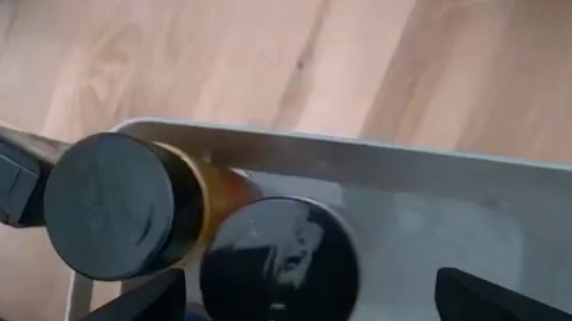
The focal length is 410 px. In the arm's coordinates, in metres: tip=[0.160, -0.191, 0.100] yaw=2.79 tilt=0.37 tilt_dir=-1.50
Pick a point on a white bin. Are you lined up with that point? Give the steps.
White bin: at (567, 227)
Where the gripper would land: (307, 289)
Offset right in the image ≈ 0.119 m
Offset up in the image ≈ 0.014 m
Image right, in the arm's axes = (cos(yaw), sin(yaw)) = (cos(2.79), sin(2.79)) = (-0.939, 0.344)
Image up, in the arm's axes = (-sin(yaw), cos(yaw)) = (-0.344, -0.939)
Move = offset right × image right + offset up × image up = 0.119 × (-0.939, 0.344) + 0.014 × (-0.344, -0.939) = (-0.117, 0.028) m
Goal = tip + move = (0.160, -0.191) + (-0.117, 0.028) = (0.043, -0.163) m
Length of the move = √((-0.117)² + 0.028²) = 0.120 m
Lined up (within 0.02 m)? 0.120 ≥ 0.02, so no
